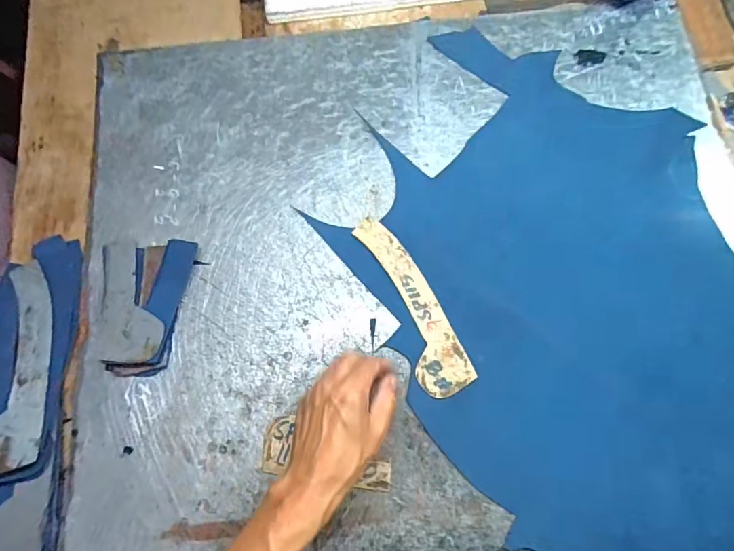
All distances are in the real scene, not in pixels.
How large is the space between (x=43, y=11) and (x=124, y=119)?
0.641 ft

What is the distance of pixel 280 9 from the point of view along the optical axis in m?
0.584

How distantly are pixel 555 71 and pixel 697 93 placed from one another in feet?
0.552

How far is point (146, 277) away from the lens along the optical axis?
0.495 m

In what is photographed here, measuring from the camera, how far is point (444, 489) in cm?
44.0

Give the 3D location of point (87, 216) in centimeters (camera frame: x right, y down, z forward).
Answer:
(-32.4, -6.9, 51.8)

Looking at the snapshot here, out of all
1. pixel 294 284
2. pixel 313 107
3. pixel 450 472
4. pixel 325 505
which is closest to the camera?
pixel 325 505

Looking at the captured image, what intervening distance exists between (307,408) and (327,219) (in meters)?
0.224

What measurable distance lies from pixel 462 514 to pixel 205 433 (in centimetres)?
27.0

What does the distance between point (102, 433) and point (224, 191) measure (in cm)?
29.0

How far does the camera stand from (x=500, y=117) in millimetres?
548

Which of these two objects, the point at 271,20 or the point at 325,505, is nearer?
the point at 325,505

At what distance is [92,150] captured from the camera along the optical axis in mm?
545

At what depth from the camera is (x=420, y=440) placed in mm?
453

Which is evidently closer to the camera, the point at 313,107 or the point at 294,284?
the point at 294,284

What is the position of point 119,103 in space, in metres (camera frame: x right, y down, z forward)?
(-0.311, -0.216, 0.561)

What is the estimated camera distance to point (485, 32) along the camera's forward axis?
1.900 ft

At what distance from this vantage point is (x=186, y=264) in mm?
502

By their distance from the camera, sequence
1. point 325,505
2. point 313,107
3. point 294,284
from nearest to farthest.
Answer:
point 325,505, point 294,284, point 313,107

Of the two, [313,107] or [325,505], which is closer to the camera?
[325,505]

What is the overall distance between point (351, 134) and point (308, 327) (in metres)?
0.241

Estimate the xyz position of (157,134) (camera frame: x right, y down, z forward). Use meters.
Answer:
(-0.258, -0.175, 0.551)

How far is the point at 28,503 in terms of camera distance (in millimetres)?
430
